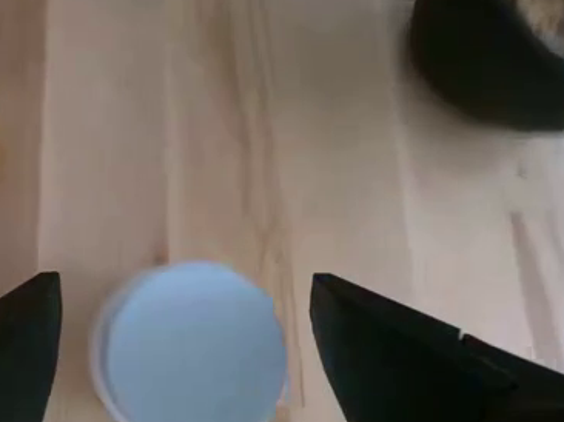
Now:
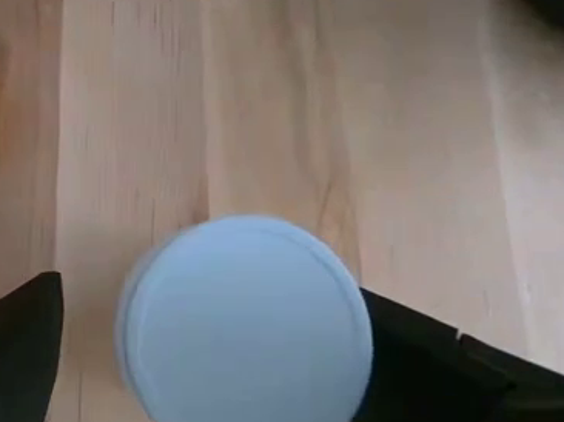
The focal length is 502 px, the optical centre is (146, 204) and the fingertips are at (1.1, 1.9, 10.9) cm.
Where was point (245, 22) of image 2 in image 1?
[202, 89]
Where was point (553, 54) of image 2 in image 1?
[448, 126]
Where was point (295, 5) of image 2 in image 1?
[242, 73]
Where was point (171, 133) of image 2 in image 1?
[137, 181]
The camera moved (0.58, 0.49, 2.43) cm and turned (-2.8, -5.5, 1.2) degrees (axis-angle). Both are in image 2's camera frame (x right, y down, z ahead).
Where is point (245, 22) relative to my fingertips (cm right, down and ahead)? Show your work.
Match in image 1: (202, 89)
Lens distortion: small
Without the rotation = (202, 89) rotated by (2.8, 5.5, -1.2) degrees = (250, 59)
Parallax in y = 59 - 22 = 37 px
Pixels from centre = 59 - 204 = -145 px
Depth = (focal length * move down - pixels from centre * move ahead) / parallax = (502 * 0.49 - (-145) * 2.43) / 37 = (245.98 - (-352.35)) / 37 = 598.33 / 37 = 16.2 cm
Right of the camera = (x - centre x) * depth / focal length = (245 - 146) * 16.2 / 502 = 3.2 cm
Down from the camera = (y - centre y) * depth / focal length = (22 - 204) * 16.2 / 502 = -5.9 cm
Offset = (right, down, depth) - fingertips = (3.2, -5.9, 16.2) - (1.1, 1.9, 10.9) = (2.1, -7.8, 5.3) cm
Between the fingers? no
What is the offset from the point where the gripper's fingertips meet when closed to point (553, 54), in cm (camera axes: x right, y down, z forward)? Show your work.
Match in image 1: (448, 126)
Lens distortion: small, but the shift is too small to rely on once the turn is undone
Depth ≈ 16.2 cm
Right of the camera ≈ 13.3 cm
Down from the camera ≈ -4.9 cm
Offset = (right, down, depth) - fingertips = (13.3, -4.9, 16.2) - (1.1, 1.9, 10.9) = (12.2, -6.8, 5.3) cm
Between the fingers? no
